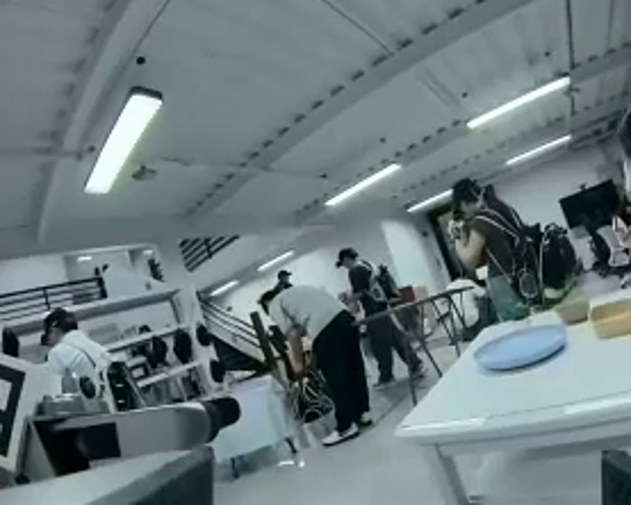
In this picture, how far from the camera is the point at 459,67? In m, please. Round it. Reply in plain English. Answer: The point at 459,67 sits 3.1 m from the camera.
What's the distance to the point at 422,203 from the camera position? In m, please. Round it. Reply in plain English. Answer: The picture puts the point at 422,203 at a depth of 4.6 m.
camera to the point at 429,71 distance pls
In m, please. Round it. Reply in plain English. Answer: The point at 429,71 sits 3.1 m from the camera.
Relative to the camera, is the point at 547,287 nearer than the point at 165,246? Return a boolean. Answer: True
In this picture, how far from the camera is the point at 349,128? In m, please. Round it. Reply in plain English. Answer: The distance between the lens and the point at 349,128 is 3.9 m.
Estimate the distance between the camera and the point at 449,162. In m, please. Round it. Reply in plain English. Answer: From the lens, the point at 449,162 is about 4.6 m away.
